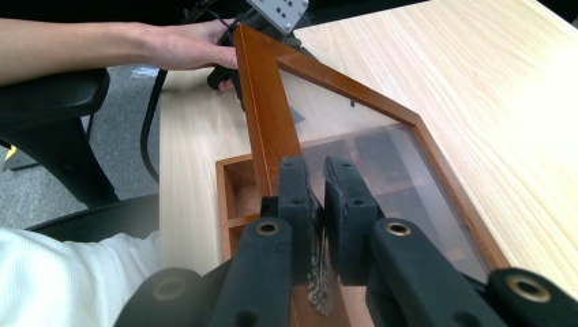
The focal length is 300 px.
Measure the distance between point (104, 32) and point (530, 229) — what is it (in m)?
0.483

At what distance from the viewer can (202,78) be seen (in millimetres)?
430

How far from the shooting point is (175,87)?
1.389ft

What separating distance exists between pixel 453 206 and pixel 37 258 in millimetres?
406

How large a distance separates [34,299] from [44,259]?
41 millimetres

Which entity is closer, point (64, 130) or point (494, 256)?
point (494, 256)

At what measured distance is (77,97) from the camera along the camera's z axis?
331 millimetres

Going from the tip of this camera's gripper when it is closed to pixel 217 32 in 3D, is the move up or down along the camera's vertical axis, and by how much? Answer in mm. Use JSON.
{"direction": "up", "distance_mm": 155}

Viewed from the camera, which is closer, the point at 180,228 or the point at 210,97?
the point at 180,228

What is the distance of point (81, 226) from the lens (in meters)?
0.465

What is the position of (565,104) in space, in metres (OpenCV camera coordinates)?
(0.333, -0.071, 0.354)

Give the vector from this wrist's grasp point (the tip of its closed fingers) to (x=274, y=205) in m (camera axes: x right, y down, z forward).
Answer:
(-0.013, 0.006, -0.023)

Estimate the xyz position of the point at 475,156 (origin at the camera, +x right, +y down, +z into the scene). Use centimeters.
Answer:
(20.6, -0.8, 32.5)

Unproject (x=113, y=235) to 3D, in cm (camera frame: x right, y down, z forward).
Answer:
(-26.7, 11.0, 45.0)

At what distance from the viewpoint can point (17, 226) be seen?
40.18 inches

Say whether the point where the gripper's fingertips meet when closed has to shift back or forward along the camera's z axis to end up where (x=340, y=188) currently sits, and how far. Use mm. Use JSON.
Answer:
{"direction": "back", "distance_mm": 26}

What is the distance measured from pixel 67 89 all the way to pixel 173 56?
0.435 ft

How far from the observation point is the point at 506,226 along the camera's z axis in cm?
28.1

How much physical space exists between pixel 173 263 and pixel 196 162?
0.383 feet

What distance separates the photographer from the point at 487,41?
16.81 inches

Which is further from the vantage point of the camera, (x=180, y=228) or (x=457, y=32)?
(x=457, y=32)

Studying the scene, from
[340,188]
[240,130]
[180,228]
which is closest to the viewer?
[340,188]

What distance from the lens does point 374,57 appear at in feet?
1.401

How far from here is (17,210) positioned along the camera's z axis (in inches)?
41.56

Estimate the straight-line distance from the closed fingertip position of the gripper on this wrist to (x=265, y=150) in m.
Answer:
0.039

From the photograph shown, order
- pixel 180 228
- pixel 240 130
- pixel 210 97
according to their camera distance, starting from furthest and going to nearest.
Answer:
pixel 210 97 → pixel 240 130 → pixel 180 228

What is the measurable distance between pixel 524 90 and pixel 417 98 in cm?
13.2
